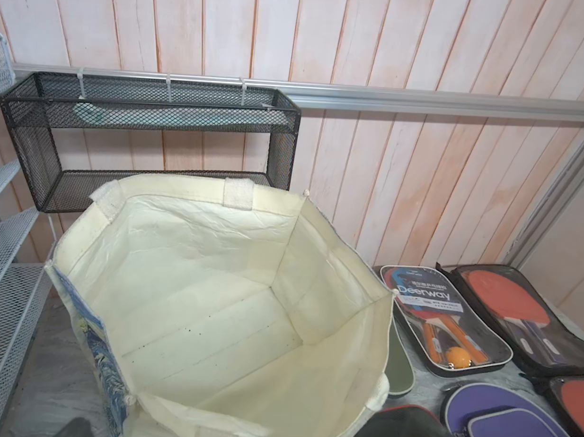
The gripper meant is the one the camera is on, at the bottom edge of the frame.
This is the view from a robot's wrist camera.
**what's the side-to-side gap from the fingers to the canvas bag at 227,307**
Left: 3.4 cm

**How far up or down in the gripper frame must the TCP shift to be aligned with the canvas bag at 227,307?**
Down: 21.4 cm

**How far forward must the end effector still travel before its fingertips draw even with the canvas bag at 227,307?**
34.1 cm

